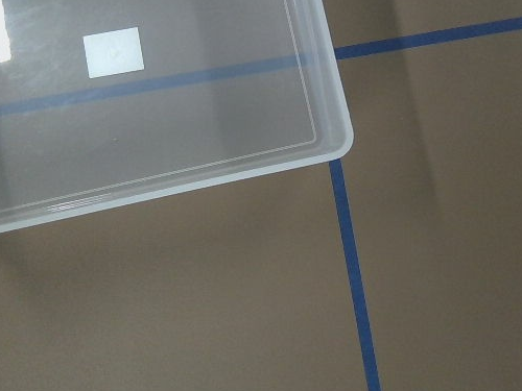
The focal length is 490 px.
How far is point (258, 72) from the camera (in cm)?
39.0
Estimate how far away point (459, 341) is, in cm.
38.4
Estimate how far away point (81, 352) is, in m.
0.382
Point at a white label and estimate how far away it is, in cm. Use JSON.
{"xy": [114, 51], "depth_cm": 39.0}
